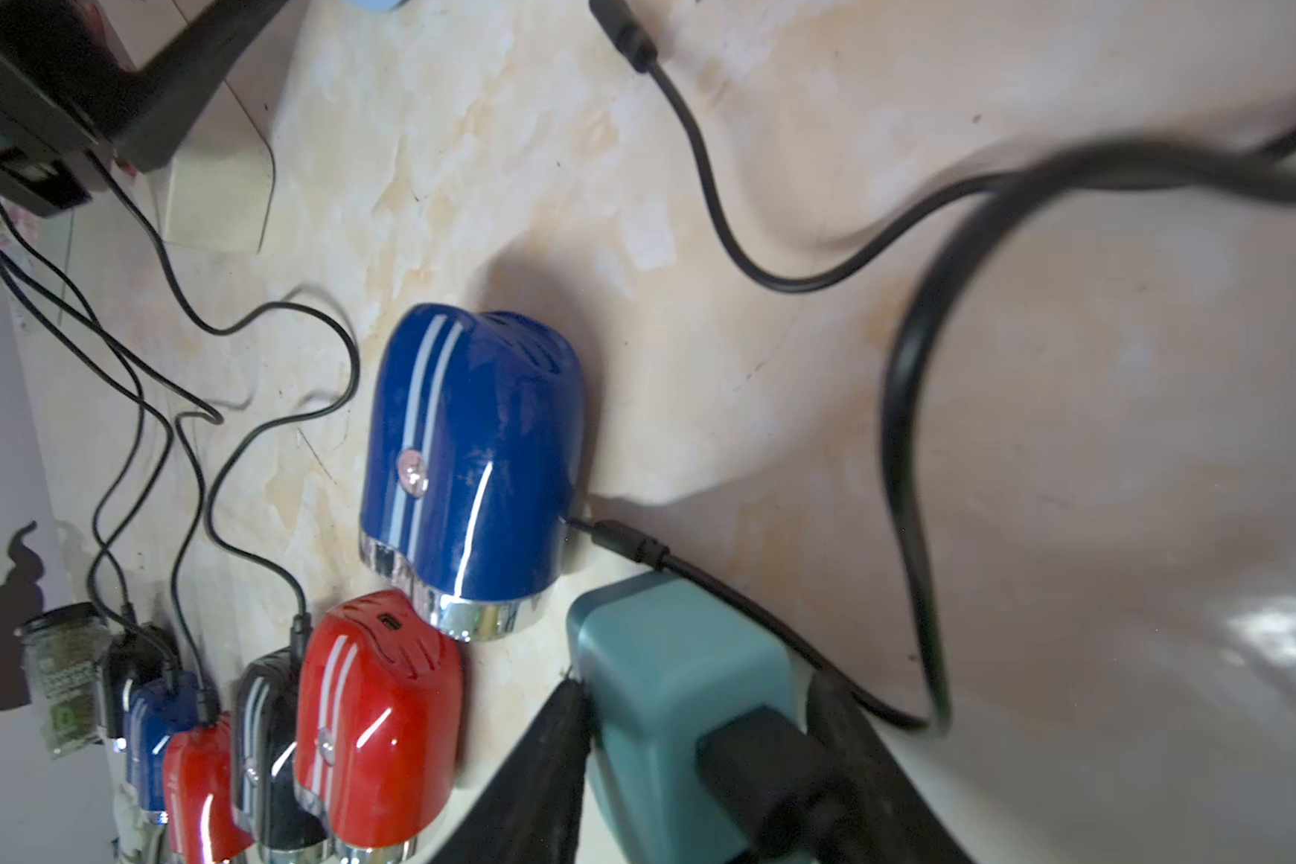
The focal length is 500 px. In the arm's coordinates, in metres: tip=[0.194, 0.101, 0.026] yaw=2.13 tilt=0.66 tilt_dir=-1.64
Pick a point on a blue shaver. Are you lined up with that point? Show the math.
Blue shaver: at (473, 456)
Spot straight below the gripper: (699, 707)
Error right in the image: about -0.049 m
Error up in the image: about 0.042 m
Image right, in the arm's axes = (cos(yaw), sin(yaw)) = (cos(2.13), sin(2.13)) = (-0.531, 0.848)
Image up, in the arm's axes = (-sin(yaw), cos(yaw)) = (-0.848, -0.531)
Move = error right * image right + error up * image up = -0.049 * (-0.531, 0.848) + 0.042 * (-0.848, -0.531) = (-0.010, -0.064) m
Goal = tip + move = (0.194, 0.101) + (-0.010, -0.064) = (0.184, 0.037) m
Length of the move = sqrt((-0.010)^2 + (-0.064)^2) = 0.065 m
Lined up (within 0.02 m)? 0.065 >= 0.02, so no
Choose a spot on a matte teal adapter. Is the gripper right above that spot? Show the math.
Matte teal adapter: at (674, 670)
Spot straight below the gripper: (699, 707)
Error right in the image: about 0.004 m
Error up in the image: about 0.015 m
Image right, in the arm's axes = (cos(yaw), sin(yaw)) = (cos(2.13), sin(2.13)) = (-0.531, 0.848)
Image up, in the arm's axes = (-sin(yaw), cos(yaw)) = (-0.848, -0.531)
Move = error right * image right + error up * image up = 0.004 * (-0.531, 0.848) + 0.015 * (-0.848, -0.531) = (-0.015, -0.005) m
Goal = tip + move = (0.194, 0.101) + (-0.015, -0.005) = (0.179, 0.096) m
Length of the move = sqrt((-0.015)^2 + (-0.005)^2) = 0.016 m
Lined up (within 0.02 m)? 0.016 < 0.02, so yes
